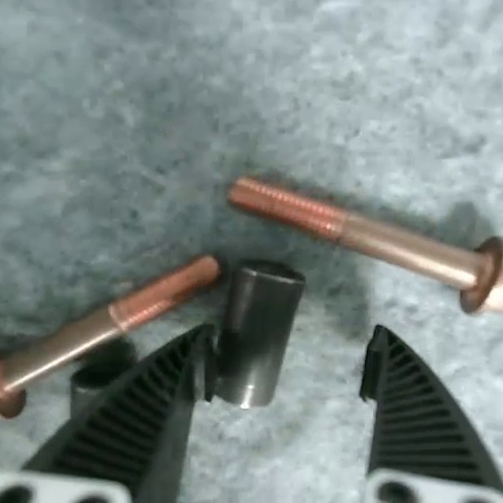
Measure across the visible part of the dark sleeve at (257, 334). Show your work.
Real size ≈ 1.6 cm
Opposite edges: (221, 324), (287, 343)
Size in pixels = √((287 - 221)² + (343 - 324)²) = 69 px
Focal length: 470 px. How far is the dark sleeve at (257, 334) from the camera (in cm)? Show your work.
Depth = focal length · real size / size in pixels = 470 · 1.6 / 69 = 10.9 cm
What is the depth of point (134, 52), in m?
0.12
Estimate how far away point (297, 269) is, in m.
0.12
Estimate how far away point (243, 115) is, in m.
0.12
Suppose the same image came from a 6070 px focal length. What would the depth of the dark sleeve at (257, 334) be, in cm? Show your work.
Depth = focal length · real size / size in pixels = 6070 · 1.6 / 69 = 140.8 cm
